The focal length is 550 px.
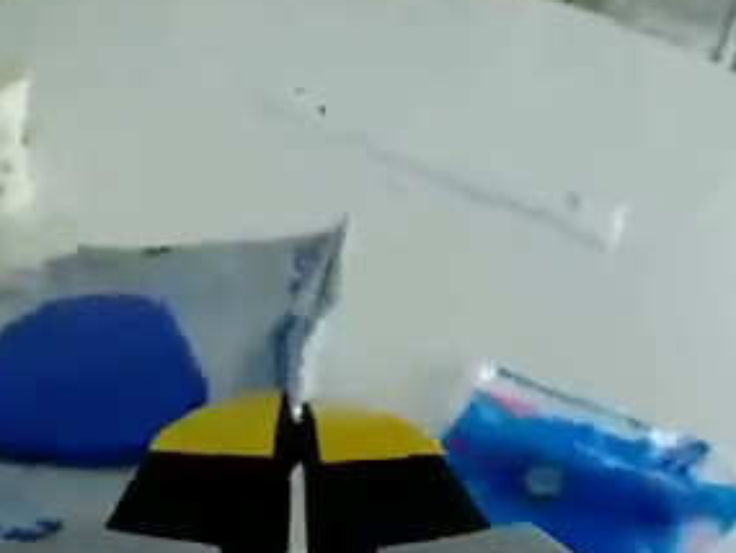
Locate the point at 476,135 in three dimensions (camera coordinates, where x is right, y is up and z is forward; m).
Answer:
(0.085, 0.105, 0.406)

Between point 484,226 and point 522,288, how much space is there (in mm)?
52

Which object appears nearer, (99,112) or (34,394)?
(34,394)

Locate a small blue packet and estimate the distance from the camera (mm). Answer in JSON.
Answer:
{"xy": [595, 481], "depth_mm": 183}

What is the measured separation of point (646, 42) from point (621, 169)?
455mm

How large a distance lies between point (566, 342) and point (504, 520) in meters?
0.12

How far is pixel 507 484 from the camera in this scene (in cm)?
19.2

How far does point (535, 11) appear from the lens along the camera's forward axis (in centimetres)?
70.6

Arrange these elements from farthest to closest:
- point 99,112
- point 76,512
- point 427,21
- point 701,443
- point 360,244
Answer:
1. point 427,21
2. point 99,112
3. point 360,244
4. point 701,443
5. point 76,512

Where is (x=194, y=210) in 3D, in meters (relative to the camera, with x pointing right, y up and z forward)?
(-0.097, 0.036, 0.297)

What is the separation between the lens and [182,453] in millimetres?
86

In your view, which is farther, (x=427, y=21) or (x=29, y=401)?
(x=427, y=21)

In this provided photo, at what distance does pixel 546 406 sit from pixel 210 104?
308 millimetres

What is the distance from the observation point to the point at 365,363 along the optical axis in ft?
0.81

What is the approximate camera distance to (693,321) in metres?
0.29

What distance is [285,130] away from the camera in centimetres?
37.1

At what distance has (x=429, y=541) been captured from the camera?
0.216 ft

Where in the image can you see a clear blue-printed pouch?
(78, 373)

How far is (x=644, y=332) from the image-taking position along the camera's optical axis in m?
0.28
